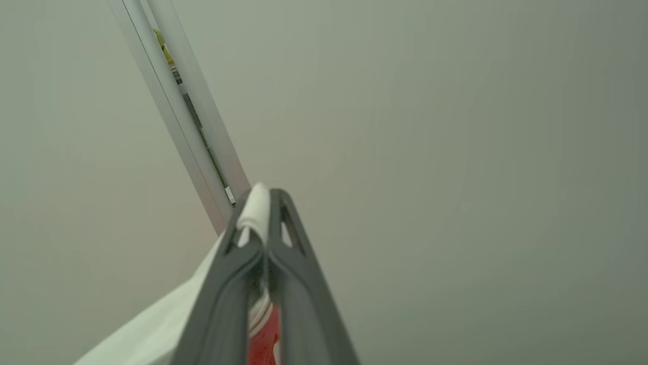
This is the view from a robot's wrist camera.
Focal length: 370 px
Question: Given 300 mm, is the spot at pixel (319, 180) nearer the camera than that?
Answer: no

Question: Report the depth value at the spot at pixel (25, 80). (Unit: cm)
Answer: 44.7 cm

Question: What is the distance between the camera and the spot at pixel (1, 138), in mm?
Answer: 458 mm

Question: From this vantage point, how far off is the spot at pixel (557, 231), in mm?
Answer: 531 mm

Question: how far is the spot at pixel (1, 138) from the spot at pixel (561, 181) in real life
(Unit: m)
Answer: 0.776 m

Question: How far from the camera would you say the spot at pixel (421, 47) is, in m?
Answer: 0.478 m

